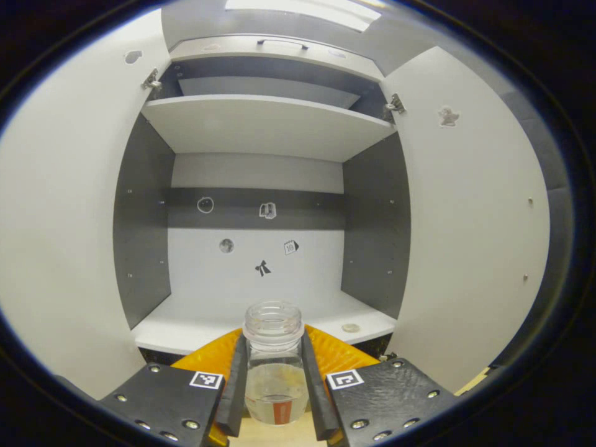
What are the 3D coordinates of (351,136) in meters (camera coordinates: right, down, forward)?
(0.130, -0.230, 0.417)

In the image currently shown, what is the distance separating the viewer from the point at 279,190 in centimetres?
54.6

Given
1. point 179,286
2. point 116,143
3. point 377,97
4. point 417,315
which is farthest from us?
point 179,286

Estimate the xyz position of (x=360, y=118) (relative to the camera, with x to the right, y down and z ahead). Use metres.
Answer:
(0.131, -0.235, 0.332)

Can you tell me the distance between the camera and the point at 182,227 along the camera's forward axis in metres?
0.466

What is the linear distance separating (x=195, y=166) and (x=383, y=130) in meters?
0.493

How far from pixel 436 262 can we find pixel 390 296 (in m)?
0.156

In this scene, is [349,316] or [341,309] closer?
[349,316]

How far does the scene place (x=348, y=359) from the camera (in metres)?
0.089

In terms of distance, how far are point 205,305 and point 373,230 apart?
471 millimetres

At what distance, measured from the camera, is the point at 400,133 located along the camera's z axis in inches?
13.08

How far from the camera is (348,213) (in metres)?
0.574

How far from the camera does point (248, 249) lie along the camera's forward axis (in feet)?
1.701

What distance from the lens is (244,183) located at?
1.706 ft

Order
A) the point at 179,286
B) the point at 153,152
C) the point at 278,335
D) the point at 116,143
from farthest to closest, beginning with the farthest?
1. the point at 179,286
2. the point at 153,152
3. the point at 116,143
4. the point at 278,335

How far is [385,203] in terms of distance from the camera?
41.5 cm

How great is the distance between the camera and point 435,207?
0.268 metres

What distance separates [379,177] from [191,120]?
43.7 cm

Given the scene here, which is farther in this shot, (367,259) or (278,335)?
(367,259)

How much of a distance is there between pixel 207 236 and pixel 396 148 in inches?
20.50

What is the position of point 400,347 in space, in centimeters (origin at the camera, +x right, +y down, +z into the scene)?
(21.3, 27.0, 27.9)

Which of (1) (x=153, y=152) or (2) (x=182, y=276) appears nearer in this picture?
(1) (x=153, y=152)

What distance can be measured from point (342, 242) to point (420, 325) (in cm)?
37.7
